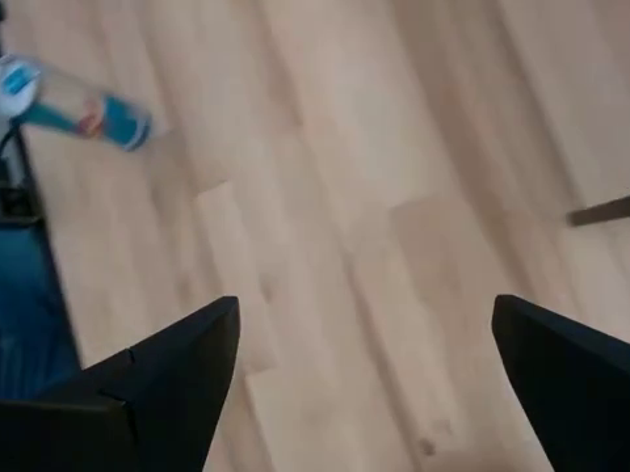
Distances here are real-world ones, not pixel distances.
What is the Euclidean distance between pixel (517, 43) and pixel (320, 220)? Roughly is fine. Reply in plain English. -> As the crow flies, pixel (517, 43) to pixel (320, 220) is 0.21 m.
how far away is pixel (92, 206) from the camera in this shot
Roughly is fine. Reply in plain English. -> Relative to the camera, pixel (92, 206) sits at a depth of 0.49 m.
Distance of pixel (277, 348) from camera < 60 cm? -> Yes.
